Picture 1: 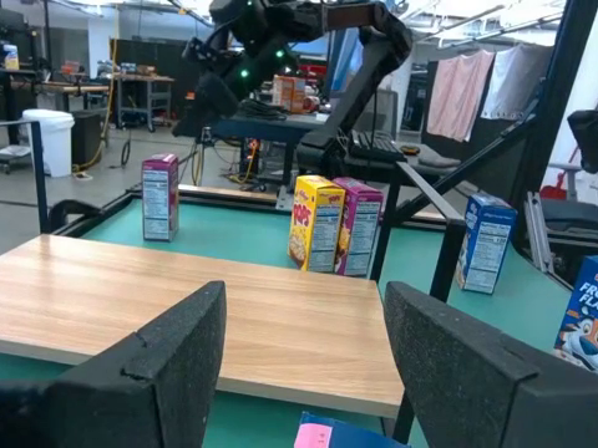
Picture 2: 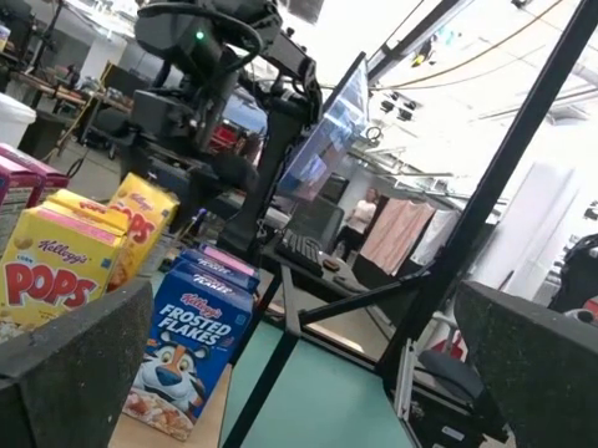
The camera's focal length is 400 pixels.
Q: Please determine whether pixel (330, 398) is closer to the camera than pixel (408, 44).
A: Yes
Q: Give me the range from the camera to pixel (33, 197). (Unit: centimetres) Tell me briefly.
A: Depth: 36.3 centimeters.
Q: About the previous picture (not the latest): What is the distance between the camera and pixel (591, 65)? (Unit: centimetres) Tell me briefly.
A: Approximately 331.3 centimeters.
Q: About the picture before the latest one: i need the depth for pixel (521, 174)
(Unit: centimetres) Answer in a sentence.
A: I'd estimate 69.1 centimeters.
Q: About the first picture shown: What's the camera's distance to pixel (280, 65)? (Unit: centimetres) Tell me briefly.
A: 56.2 centimeters or so.
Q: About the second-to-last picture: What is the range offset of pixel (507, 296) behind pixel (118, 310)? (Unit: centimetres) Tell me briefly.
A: Something like 20.6 centimeters.
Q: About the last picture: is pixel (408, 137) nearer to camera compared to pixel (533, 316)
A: No
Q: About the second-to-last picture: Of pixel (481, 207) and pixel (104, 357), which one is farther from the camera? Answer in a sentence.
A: Pixel (481, 207), it's more distant.
